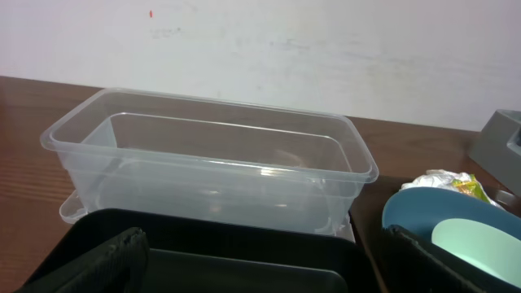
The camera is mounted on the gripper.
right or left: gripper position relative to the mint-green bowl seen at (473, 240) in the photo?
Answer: left
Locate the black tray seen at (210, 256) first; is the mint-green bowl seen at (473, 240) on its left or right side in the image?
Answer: right
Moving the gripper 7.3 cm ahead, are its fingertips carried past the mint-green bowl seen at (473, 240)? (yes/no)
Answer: no
